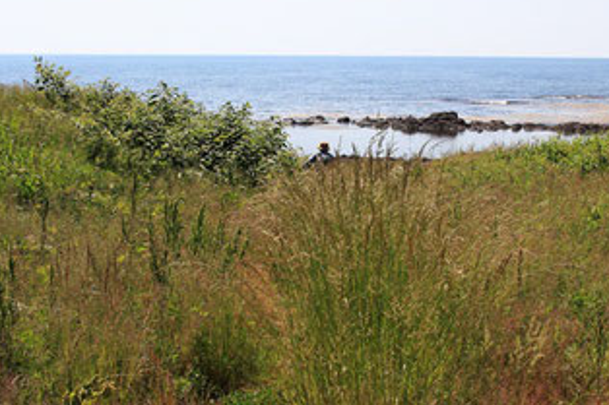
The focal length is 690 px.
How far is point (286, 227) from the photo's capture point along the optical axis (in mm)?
4980

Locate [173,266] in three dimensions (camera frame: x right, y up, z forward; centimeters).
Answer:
(-104, -50, 552)

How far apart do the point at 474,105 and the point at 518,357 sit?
65.2 meters

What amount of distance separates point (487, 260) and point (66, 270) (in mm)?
2827

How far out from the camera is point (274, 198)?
5214mm

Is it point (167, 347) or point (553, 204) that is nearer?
point (167, 347)

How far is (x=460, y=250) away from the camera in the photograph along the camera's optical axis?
407cm

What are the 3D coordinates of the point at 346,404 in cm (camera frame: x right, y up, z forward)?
(19, -89, 307)

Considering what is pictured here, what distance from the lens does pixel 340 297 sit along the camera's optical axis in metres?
3.46

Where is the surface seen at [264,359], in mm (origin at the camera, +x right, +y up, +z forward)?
(-278, -1104, 4915)

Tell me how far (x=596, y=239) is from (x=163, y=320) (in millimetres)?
4531

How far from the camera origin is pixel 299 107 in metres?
63.1

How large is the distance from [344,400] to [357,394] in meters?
0.07

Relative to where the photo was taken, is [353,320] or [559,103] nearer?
[353,320]

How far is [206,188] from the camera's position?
9269 mm

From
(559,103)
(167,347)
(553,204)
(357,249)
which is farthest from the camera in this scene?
(559,103)

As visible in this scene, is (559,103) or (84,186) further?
(559,103)

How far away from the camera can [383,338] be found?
3169mm

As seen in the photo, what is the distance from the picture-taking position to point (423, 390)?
3141mm

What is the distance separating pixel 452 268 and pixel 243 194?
711 centimetres

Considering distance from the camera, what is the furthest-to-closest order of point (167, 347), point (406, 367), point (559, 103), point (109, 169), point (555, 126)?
1. point (559, 103)
2. point (555, 126)
3. point (109, 169)
4. point (167, 347)
5. point (406, 367)

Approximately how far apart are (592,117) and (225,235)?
160ft

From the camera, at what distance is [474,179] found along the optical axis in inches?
427
